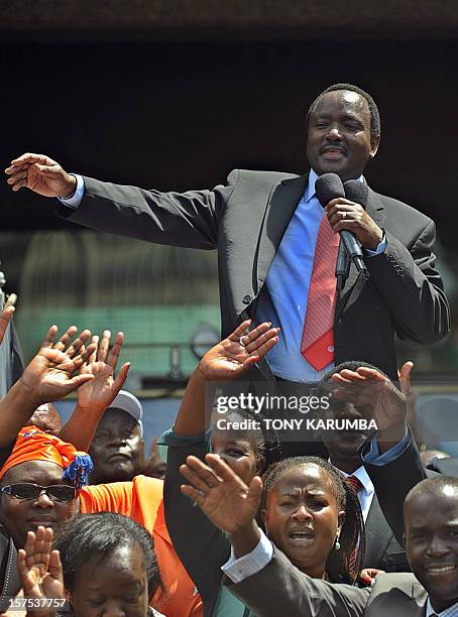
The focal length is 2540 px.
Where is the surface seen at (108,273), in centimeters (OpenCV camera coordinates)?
(-55, -16, 1152)

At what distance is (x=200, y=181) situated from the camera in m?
11.8

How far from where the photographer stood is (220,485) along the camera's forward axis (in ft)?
18.4

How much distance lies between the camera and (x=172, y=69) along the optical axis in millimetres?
11828

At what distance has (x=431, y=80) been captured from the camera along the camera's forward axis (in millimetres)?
11656

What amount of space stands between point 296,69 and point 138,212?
4572mm

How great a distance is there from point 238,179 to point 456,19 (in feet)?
13.7

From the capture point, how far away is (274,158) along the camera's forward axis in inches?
463

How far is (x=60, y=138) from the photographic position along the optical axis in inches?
460

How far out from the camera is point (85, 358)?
23.8ft

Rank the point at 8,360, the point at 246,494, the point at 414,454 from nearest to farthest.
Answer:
1. the point at 246,494
2. the point at 414,454
3. the point at 8,360

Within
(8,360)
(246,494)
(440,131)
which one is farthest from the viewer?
(440,131)

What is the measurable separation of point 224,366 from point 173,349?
4.61 meters

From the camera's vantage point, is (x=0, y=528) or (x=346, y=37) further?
(x=346, y=37)

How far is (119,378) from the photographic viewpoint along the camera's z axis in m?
7.53

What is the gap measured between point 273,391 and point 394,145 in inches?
191

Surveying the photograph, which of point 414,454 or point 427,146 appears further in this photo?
point 427,146

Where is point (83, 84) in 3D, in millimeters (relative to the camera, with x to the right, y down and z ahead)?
(-675, -1040, 11766)

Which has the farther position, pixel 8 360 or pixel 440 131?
pixel 440 131

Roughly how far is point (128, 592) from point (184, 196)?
165 centimetres

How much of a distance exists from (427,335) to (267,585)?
1.71m

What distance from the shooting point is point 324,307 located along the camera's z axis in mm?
7177

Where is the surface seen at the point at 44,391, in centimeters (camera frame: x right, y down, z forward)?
(-50, 22, 683)
